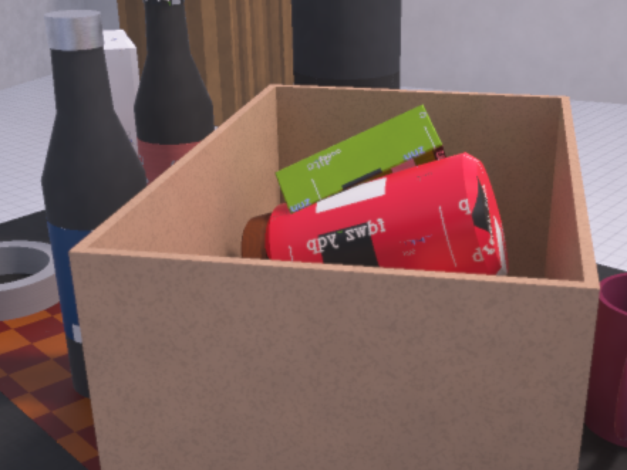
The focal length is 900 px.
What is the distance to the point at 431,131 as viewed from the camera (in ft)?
1.638

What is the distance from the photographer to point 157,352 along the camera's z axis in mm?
363

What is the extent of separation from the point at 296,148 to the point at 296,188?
12.9 cm

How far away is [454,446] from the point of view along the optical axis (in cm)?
35.0

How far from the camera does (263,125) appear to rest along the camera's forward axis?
23.50 inches

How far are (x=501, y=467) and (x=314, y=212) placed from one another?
0.642 feet

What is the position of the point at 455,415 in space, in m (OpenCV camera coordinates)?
(0.055, 0.070, 0.344)

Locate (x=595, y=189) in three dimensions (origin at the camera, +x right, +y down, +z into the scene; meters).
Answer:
(0.879, -0.143, 2.785)

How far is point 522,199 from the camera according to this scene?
61.1 cm

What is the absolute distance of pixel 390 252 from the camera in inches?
18.66

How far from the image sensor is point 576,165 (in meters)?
0.446

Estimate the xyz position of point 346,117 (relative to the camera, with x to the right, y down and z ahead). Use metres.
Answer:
(0.022, -0.080, 0.617)

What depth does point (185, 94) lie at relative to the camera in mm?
685

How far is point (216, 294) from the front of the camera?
347 mm
